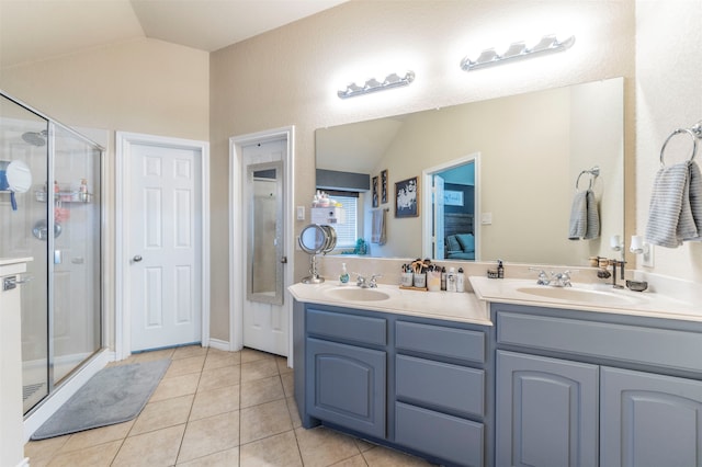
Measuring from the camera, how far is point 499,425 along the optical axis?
49.7 inches

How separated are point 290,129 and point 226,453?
2269 mm

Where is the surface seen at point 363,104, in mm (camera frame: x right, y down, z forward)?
(99, -1008, 2207)

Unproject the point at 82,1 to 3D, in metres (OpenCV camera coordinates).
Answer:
(-1.99, -1.72, 2.09)

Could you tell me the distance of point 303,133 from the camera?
240 cm

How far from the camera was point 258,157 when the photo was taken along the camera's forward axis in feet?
8.94

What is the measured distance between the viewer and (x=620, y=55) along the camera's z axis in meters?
1.59

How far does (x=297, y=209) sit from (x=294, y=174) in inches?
11.9

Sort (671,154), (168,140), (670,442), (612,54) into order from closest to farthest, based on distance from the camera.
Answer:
(670,442) → (671,154) → (612,54) → (168,140)

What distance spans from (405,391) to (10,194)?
2.95 meters

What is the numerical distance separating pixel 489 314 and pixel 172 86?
3.38 metres

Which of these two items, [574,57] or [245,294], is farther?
[245,294]

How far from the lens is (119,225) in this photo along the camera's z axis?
2.60 m

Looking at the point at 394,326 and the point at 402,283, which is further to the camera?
the point at 402,283

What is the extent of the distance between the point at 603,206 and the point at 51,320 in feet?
12.3

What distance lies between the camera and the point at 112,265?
2.59 metres

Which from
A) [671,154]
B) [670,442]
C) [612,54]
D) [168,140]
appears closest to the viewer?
[670,442]

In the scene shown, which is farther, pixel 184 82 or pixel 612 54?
pixel 184 82

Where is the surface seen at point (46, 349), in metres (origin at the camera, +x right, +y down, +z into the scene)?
(-2.17, 0.82, 2.01)

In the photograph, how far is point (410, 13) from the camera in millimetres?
2029

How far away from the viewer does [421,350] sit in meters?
1.39

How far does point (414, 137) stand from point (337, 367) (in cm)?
162

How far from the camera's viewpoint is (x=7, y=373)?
128 centimetres
